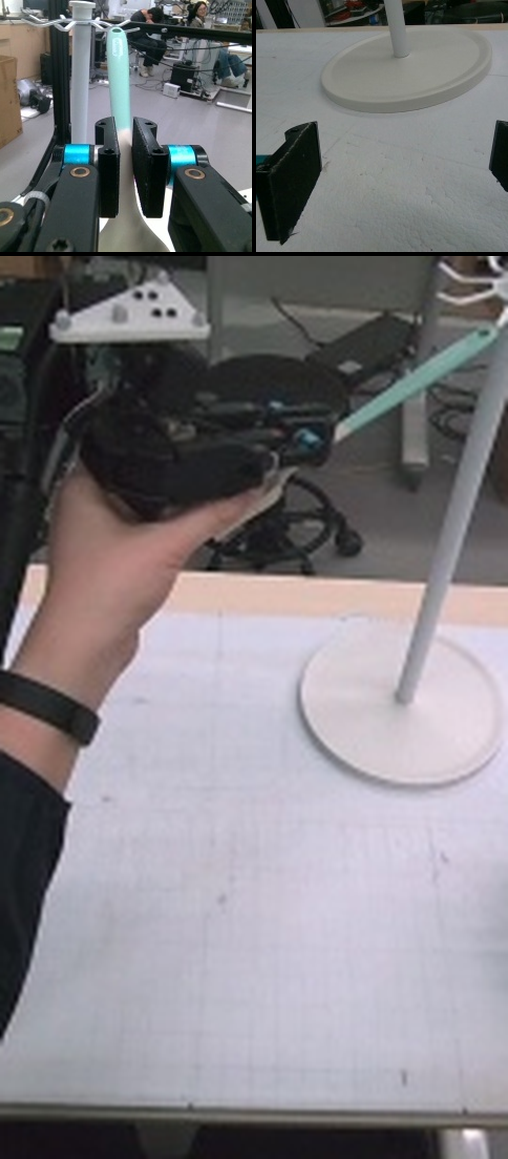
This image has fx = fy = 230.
Camera distance of point 39,109? Roughly is fine. Write numbers in words. Two hundred thirty-three centimetres
How far are point 95,102 and point 141,87 from each other? Roughly is fine. Write numbers in words. Ninety-six centimetres
Is point 235,18 in excess of 890 centimetres from the lens? Answer yes or no. No
How far into the scene is point 3,170, counting from the camera? Roughly is fine. Write numbers in words. One hundred fifty-one centimetres
What's the range from the camera to point 95,102? Roughly is fine. Write numbers in words. Two hundred eighty-eight centimetres
hey which is further back, point 100,67 or point 61,133 Point 100,67
Let me know the depth of point 141,87. Roughly is fine. Write numbers in words. Three hundred fifty-six centimetres
